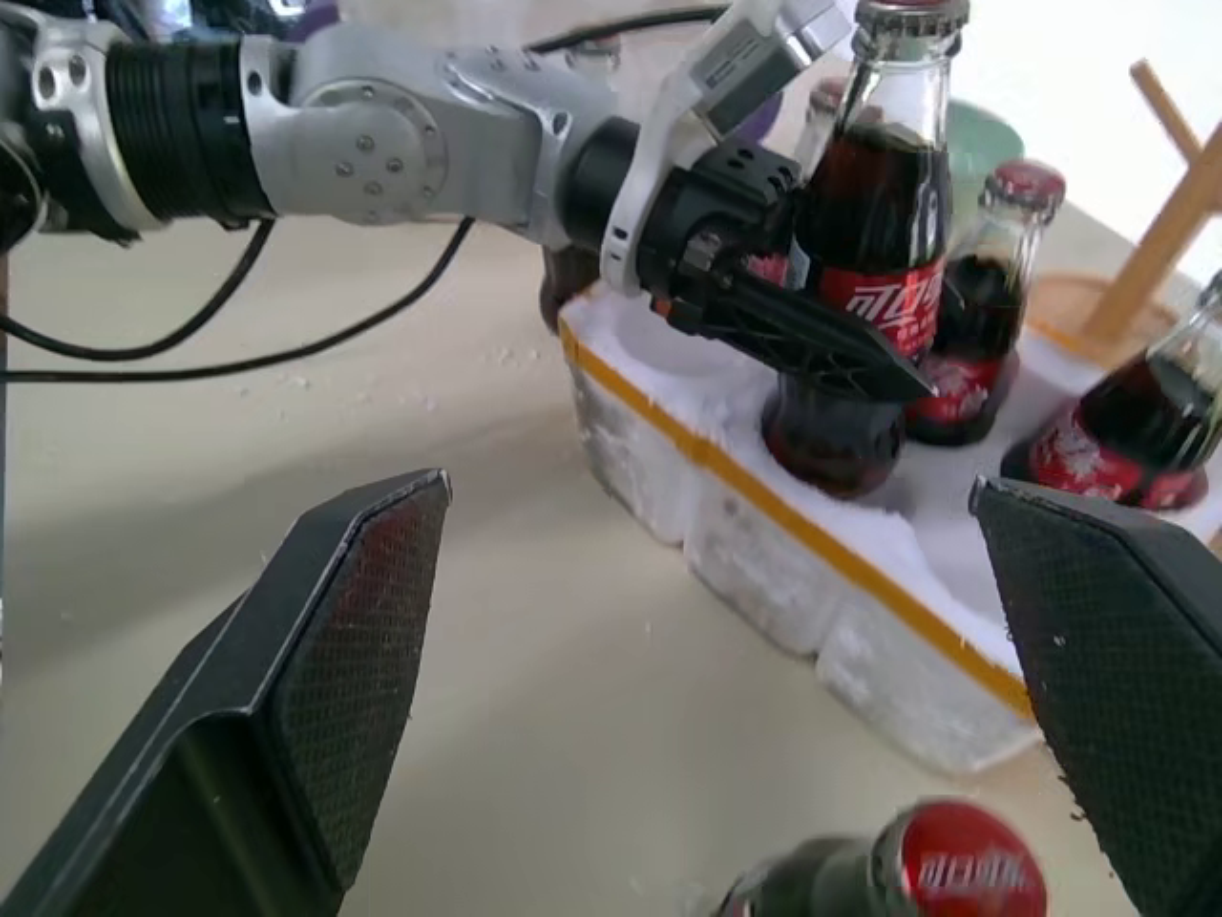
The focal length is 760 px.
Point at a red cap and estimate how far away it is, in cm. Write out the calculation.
Pixel: (965, 864)
Opposite edges: (898, 858), (1033, 858)
Apparent size = 1033 - 898 = 135 px
Physical size ≈ 2.4 cm
Depth = focal length × physical size / apparent size = 760 × 2.4 / 135 = 13.5 cm
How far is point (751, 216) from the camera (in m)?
0.235
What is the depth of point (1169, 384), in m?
0.271
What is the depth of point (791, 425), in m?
0.288
